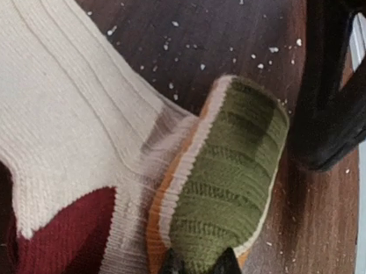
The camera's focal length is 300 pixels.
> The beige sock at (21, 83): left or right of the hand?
Left
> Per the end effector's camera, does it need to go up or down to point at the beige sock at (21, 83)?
Up
